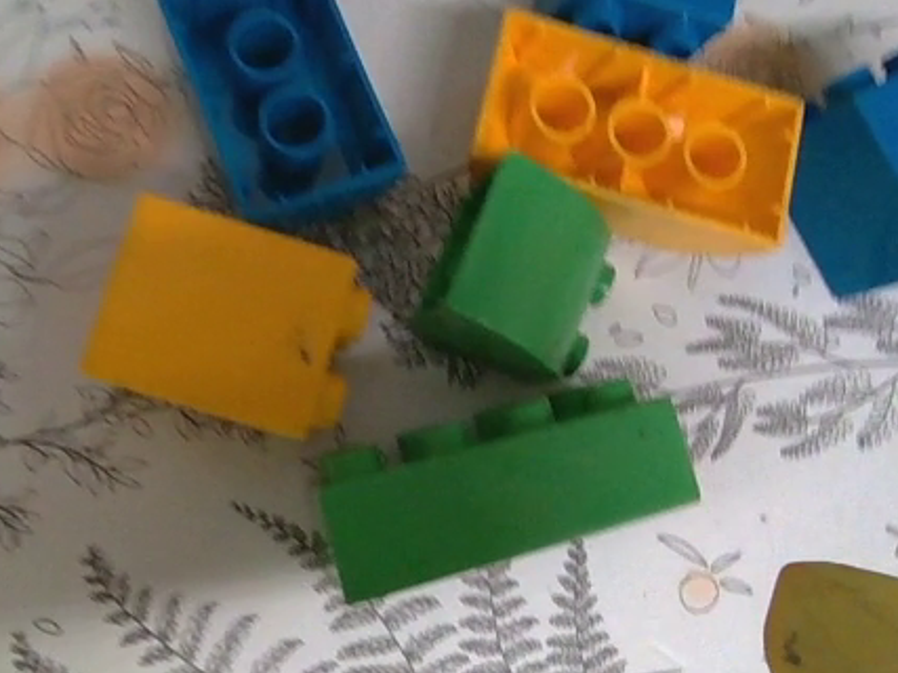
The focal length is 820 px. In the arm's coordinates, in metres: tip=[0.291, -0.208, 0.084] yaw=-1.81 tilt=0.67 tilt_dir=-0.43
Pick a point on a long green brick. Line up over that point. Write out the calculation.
Long green brick: at (507, 488)
Going straight down, the gripper lands at: (303, 559)
Gap right in the picture ~ 0.031 m
Gap up in the picture ~ 0.013 m
Picture right, in the arm's axes = (cos(yaw), sin(yaw)) = (cos(-1.81), sin(-1.81)) = (-0.237, -0.972)
Picture up, in the arm's axes = (-sin(yaw), cos(yaw)) = (0.972, -0.237)
Move = gap right * picture right + gap up * picture up = 0.031 * (-0.237, -0.972) + 0.013 * (0.972, -0.237) = (0.005, -0.033) m
Goal = tip + move = (0.291, -0.208) + (0.005, -0.033) = (0.296, -0.241) m
Distance to move = sqrt(0.005**2 + (-0.033)**2) = 0.033 m
Lined up already (within 0.02 m)? 0.033 >= 0.02, so no
